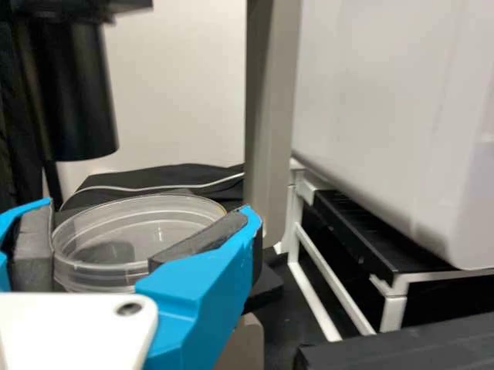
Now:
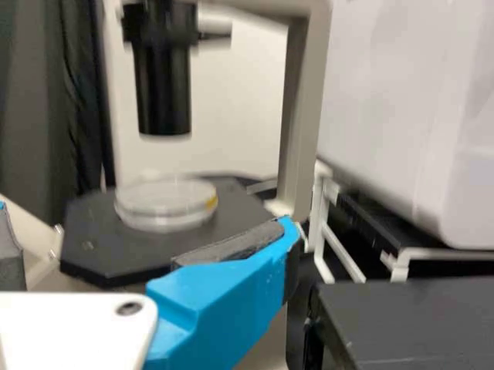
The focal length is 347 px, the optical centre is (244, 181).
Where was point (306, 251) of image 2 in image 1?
[279, 252]
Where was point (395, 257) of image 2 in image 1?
[389, 284]
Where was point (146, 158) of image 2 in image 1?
hidden
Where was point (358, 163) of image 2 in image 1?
[337, 162]
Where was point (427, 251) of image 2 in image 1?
[428, 275]
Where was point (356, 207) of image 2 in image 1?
[337, 215]
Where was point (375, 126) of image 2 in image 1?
[357, 119]
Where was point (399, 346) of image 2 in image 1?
out of view
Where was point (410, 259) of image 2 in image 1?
[408, 284]
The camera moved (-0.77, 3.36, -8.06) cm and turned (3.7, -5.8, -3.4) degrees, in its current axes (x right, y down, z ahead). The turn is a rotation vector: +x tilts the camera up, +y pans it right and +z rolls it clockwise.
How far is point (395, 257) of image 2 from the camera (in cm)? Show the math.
Match in image 1: (389, 284)
Lens distortion: small
Corrected for the turn = (389, 284) rotated by (-3.7, 5.8, 3.4) degrees = (429, 325)
Parallax in y = 325 - 257 = 68 px
Pixels from centre = 325 - 181 = 144 px
Depth = (focal length × move down - pixels from centre × move ahead) / parallax = (347 × 3.36 - 144 × (-8.06)) / 68 = (1165.92 - (-1160.64)) / 68 = 2326.56 / 68 = 34.2 cm
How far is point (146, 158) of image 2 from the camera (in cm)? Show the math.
Match in image 1: hidden, so can't triangulate
Depth ≈ 104.9 cm
